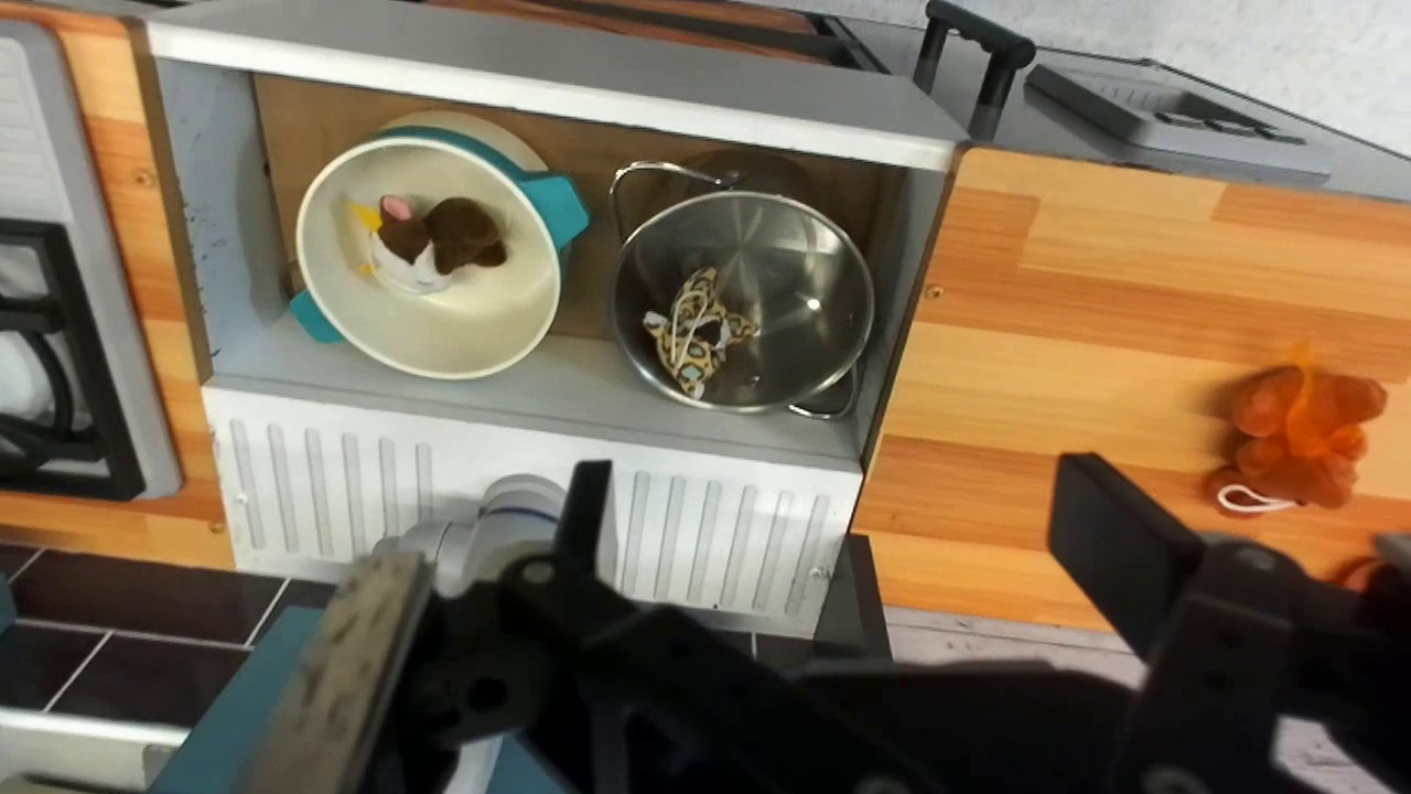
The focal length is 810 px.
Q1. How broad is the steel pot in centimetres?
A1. 12.3 centimeters

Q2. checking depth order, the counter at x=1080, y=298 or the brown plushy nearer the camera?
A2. The counter

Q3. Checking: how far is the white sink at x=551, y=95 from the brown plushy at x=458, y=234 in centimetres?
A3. 10.5 centimeters

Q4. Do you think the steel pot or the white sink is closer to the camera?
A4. The white sink

